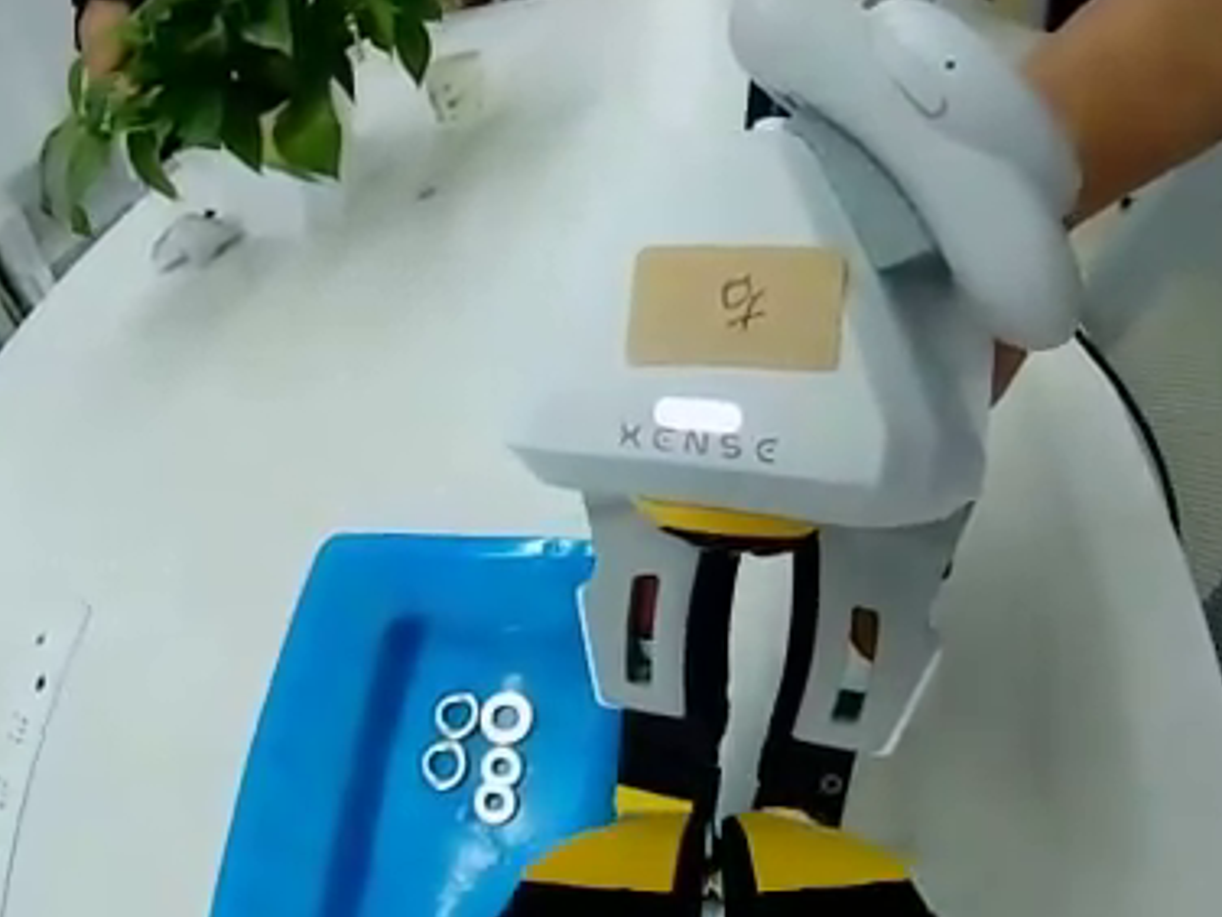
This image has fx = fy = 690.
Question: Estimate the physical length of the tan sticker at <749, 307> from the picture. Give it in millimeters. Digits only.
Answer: 25

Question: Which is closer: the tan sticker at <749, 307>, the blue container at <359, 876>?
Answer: tan sticker

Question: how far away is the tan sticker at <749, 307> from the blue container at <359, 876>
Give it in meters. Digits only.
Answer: 0.234

